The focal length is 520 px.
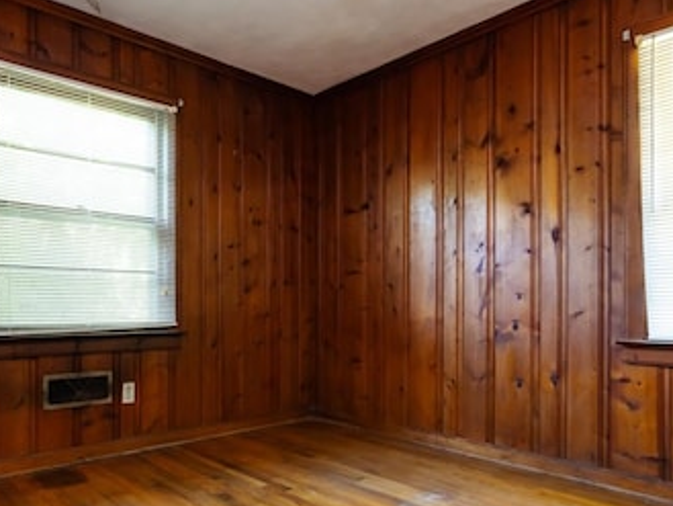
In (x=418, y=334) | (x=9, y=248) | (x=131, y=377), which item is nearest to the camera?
(x=9, y=248)

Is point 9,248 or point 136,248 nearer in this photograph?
point 9,248

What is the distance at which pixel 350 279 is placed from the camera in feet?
12.7

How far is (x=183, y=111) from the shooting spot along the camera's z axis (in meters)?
3.36

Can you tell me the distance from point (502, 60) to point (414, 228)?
1053 mm

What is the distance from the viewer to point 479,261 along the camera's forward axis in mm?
3255

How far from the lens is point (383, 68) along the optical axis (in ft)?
12.5

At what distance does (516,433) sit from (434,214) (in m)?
1.38

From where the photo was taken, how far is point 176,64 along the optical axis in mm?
3353

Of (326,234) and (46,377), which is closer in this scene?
(46,377)

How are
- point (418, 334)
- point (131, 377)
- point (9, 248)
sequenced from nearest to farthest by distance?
point (9, 248) < point (131, 377) < point (418, 334)

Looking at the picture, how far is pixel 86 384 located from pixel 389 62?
284cm

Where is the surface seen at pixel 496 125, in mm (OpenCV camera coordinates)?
(866, -698, 3264)

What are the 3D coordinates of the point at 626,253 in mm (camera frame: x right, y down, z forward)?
(1340, 25, 2762)

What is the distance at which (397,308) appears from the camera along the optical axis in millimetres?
3591

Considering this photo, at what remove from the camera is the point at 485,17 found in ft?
10.8

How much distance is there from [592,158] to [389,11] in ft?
4.35

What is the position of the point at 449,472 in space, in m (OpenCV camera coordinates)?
(0.58, 1.18, 2.80)

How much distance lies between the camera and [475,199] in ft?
10.8

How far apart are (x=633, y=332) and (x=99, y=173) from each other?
288 cm

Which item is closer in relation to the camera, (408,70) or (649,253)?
(649,253)

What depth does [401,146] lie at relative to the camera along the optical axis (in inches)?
145

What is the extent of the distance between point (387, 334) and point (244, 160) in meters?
1.57
